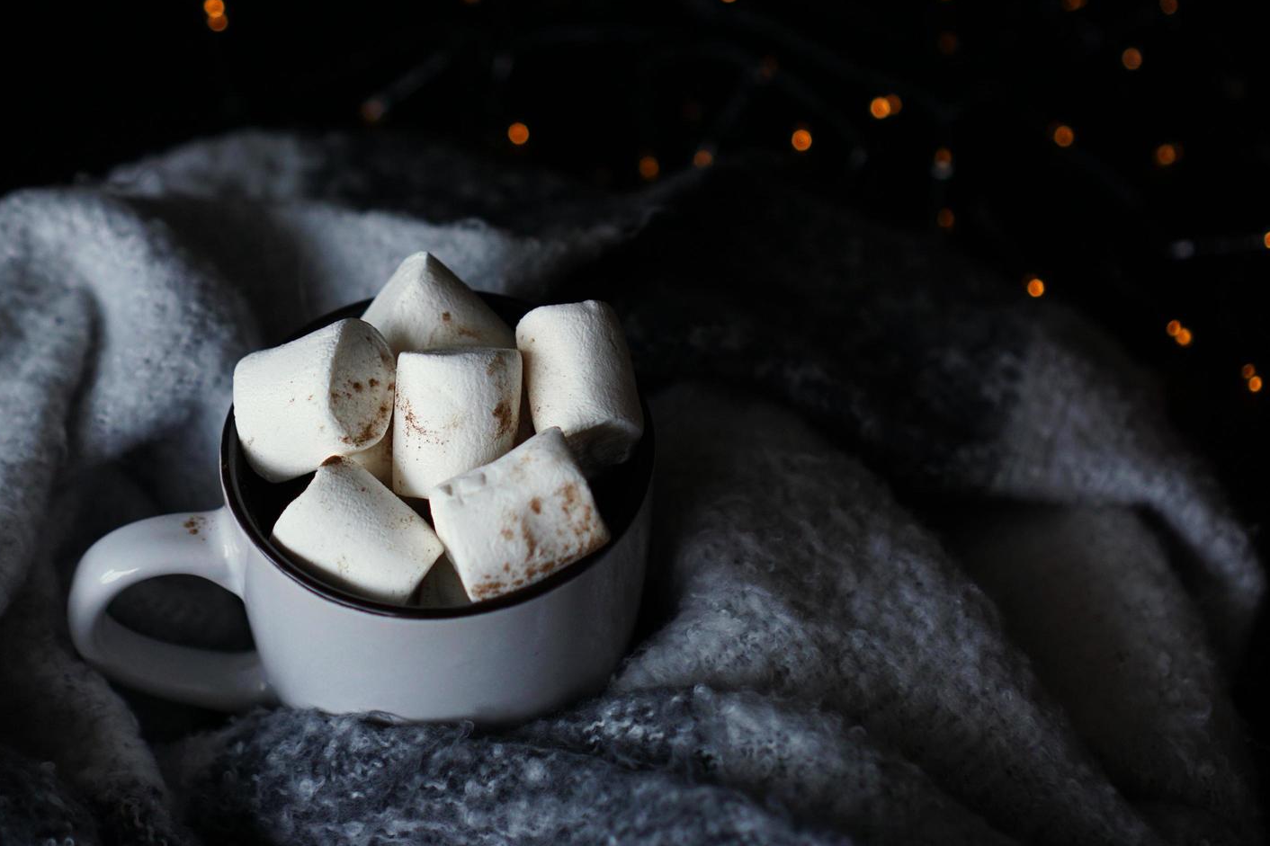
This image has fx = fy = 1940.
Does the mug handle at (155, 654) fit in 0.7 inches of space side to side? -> No.
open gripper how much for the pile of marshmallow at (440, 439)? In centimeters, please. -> 8.0 centimeters.
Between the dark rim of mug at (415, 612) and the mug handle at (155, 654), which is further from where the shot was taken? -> The mug handle.
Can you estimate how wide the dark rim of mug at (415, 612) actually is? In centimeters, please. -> 8.4 centimeters.
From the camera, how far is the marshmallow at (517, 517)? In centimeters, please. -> 37.6 centimeters.
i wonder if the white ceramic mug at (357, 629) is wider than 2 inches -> Yes.
